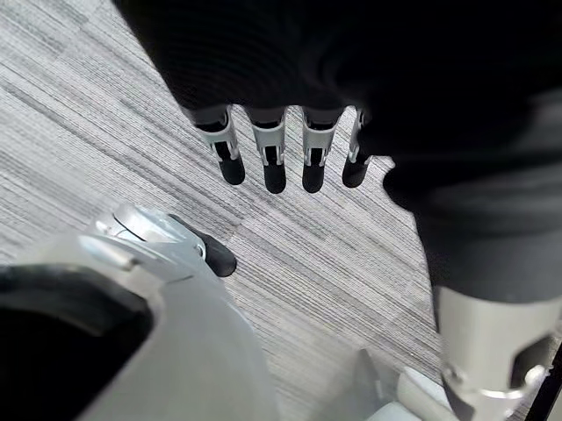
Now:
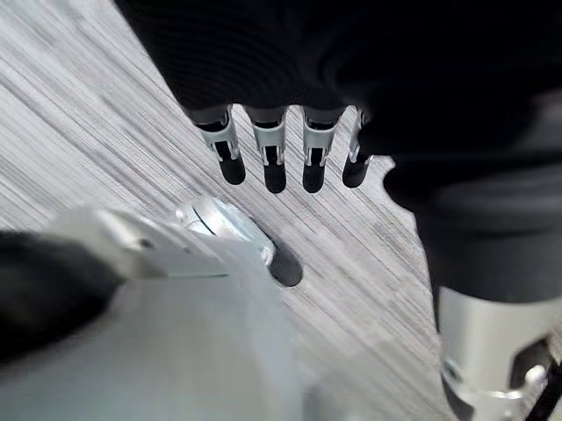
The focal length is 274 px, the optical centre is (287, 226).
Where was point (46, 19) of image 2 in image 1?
[51, 25]
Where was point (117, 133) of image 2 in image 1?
[139, 134]
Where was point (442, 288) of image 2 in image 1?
on the gripper
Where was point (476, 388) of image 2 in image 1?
on the gripper
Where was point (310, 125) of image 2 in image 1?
on the gripper
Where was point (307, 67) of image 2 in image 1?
on the gripper
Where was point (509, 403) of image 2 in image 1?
on the gripper
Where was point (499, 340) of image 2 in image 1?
on the gripper
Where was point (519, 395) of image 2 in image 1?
on the gripper
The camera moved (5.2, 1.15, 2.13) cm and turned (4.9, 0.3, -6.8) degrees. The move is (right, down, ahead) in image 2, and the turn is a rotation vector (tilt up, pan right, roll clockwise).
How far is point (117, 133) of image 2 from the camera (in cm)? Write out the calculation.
In image 1: (139, 134)
Lens distortion: small
Corrected for the turn = (139, 134) rotated by (-4.9, -0.3, 6.8) degrees = (151, 143)
Parallax in x = 151 − 117 = 34 px
Pixels from centre = 151 − 287 = -136 px
Depth = (focal length × move right − pixels from centre × move ahead) ÷ parallax = (274 × 5.2 − (-136) × 2.13) ÷ 34 = (1424.8 − (-289.68)) ÷ 34 = 1714.48 ÷ 34 = 50.4 cm
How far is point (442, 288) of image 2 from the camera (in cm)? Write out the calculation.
In image 1: it moves with the camera, so can't triangulate
Depth ≈ 7.1 cm
